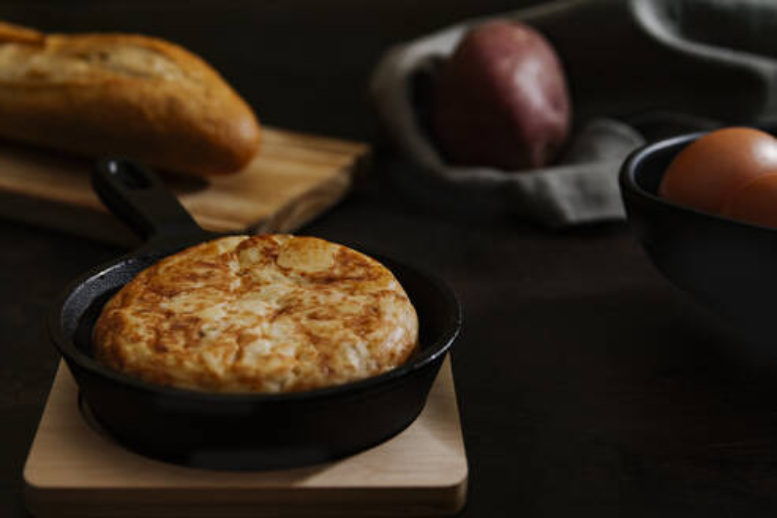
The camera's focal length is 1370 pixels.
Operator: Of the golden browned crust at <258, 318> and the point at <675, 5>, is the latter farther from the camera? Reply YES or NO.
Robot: YES
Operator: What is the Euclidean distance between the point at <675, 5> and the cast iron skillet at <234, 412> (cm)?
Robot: roughly 55.6 cm
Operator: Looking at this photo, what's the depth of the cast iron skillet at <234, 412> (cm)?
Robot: roughly 48.3 cm
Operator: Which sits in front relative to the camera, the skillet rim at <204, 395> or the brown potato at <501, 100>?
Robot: the skillet rim
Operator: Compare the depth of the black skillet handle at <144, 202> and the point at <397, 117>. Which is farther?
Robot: the point at <397, 117>
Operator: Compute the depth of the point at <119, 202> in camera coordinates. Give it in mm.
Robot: roughly 670 mm
